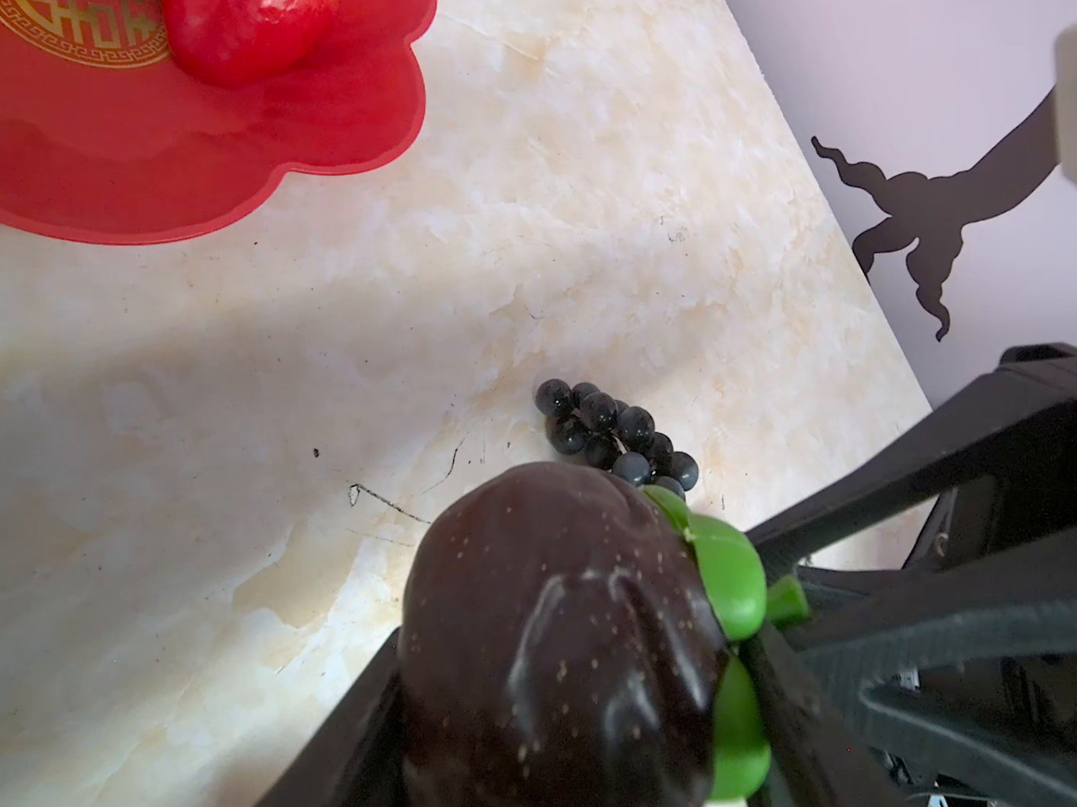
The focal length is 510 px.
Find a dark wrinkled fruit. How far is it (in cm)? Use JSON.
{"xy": [563, 650], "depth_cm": 6.9}
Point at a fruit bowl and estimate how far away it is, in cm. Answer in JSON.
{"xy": [11, 84], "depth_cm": 17.7}
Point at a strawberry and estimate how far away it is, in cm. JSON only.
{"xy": [249, 1], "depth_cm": 19.9}
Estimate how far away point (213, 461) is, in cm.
18.0
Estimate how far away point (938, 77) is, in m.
0.498
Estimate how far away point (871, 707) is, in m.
0.093
